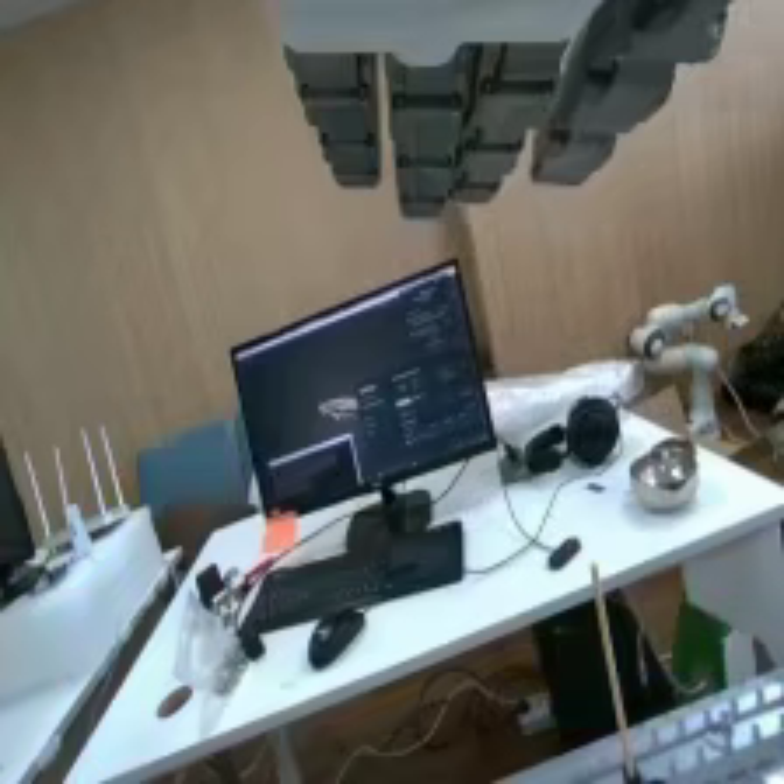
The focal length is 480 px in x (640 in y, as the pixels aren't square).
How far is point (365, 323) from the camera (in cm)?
106.7
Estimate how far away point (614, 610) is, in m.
1.052
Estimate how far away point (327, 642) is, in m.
0.779
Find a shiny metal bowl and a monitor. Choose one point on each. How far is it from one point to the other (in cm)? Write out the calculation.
Shiny metal bowl: at (666, 474), depth ≈ 82.7 cm
Monitor: at (365, 383), depth ≈ 107.2 cm
Difference in the image plane ≈ 55.1 cm
Depth difference = 107.2 - 82.7 = 24.5 cm
Straight-line distance = √(difference in the image plane² + depth difference²) = √(55.1² + 24.5²) = 60.3 cm
